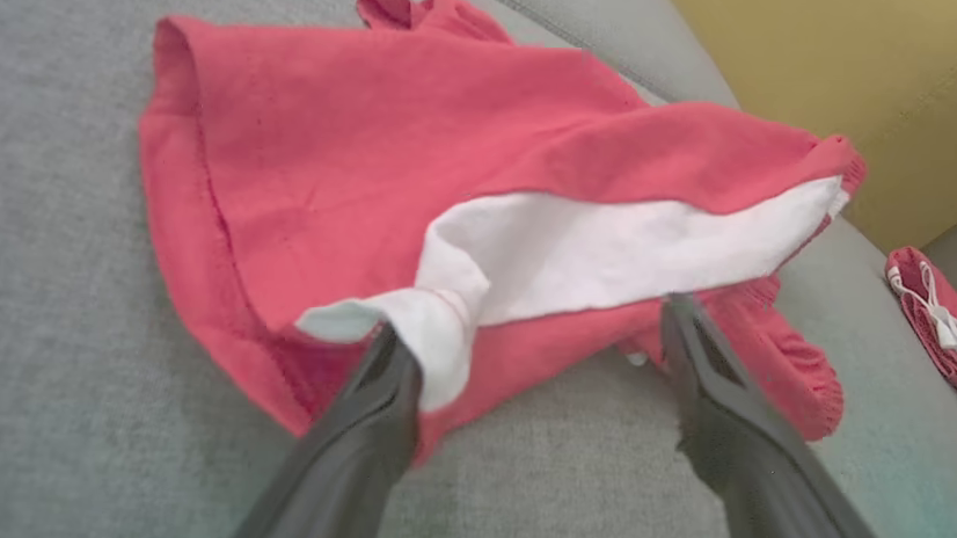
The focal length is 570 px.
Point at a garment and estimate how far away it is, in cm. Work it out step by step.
Pixel: (360, 128)
Opposite edges: (146, 200), (789, 259)
Span in pixels = sqrt((789 - 146)**2 + (259 - 200)**2) = 646 px
Actual span ~ 19.2 cm
Distance from the camera = focal length * actual span / span in pixels = 570 * 19.2 / 646 = 16.9 cm
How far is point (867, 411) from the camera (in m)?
0.284
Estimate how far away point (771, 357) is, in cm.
18.8
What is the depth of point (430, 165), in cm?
16.4
